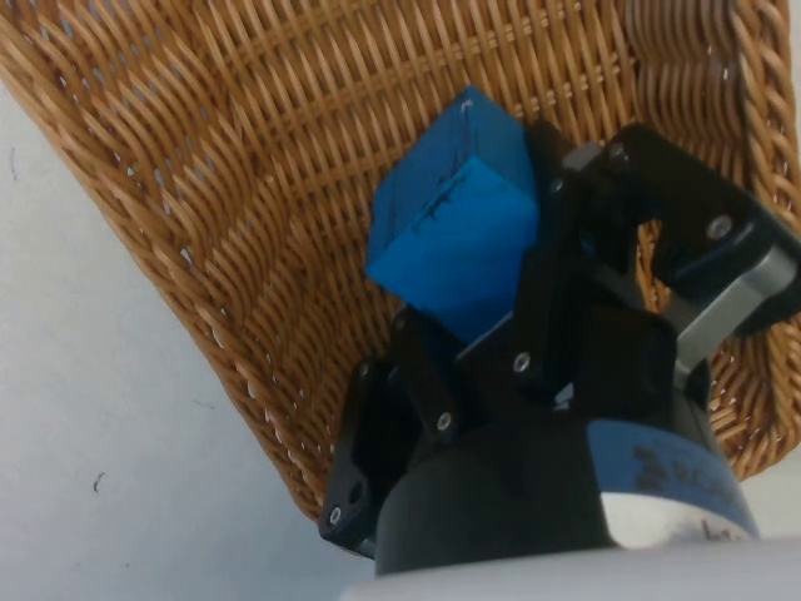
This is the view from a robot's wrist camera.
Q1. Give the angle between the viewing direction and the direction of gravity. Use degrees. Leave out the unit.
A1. 37

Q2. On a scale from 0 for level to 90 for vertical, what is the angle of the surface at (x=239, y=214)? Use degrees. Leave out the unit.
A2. 67

